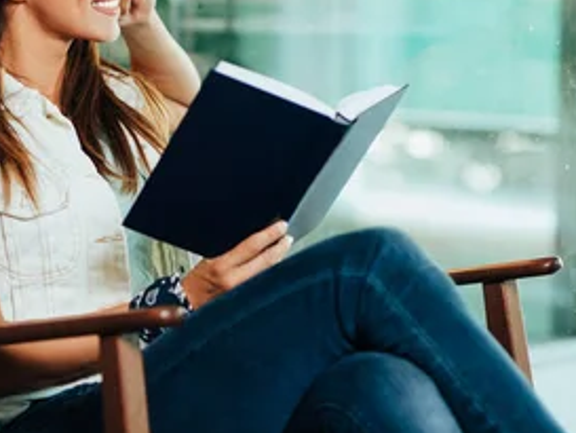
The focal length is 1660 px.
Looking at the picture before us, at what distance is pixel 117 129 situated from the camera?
213cm

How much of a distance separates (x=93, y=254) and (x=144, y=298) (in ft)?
0.55

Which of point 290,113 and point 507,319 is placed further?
point 507,319

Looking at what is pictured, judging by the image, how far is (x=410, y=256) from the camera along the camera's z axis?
5.70 feet

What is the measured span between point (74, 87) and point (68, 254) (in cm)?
27

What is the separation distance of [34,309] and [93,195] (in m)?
0.17

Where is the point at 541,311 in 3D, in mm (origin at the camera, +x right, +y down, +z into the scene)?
(416, 156, 2760)

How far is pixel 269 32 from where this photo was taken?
2608 millimetres

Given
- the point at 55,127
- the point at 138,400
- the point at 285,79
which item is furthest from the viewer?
the point at 285,79

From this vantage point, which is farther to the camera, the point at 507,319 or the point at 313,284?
the point at 507,319

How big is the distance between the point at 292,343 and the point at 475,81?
3.27 ft

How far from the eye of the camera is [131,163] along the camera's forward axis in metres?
2.12

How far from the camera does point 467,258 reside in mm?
2669

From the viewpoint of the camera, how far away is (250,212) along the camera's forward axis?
70.2 inches

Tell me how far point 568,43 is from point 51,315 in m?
1.10

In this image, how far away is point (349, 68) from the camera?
261 centimetres

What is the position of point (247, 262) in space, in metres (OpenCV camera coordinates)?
(-0.04, 0.05, 1.79)

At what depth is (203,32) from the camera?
2.63 metres

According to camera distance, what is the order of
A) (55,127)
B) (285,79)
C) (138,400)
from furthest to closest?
(285,79), (55,127), (138,400)

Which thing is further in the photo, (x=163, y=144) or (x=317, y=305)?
(x=163, y=144)

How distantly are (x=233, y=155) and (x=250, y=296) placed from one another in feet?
0.50

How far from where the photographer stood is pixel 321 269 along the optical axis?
68.2 inches

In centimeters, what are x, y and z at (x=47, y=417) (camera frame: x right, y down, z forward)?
(-27, 22, 185)
